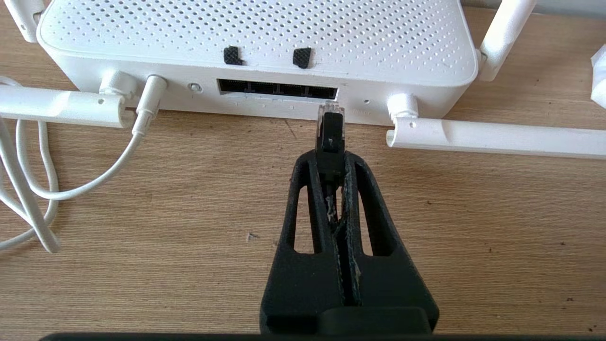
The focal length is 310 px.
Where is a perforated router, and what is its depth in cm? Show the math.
Position in the image: (392, 46)
Endpoints: (56, 62), (477, 62)
Apparent size = 477 − 56 = 421 px
True size ≈ 20.3 cm
Distance from the camera = focal length × true size / apparent size = 310 × 20.3 / 421 = 14.9 cm
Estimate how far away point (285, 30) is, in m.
0.15
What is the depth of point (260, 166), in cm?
15.8
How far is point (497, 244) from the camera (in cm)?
15.0
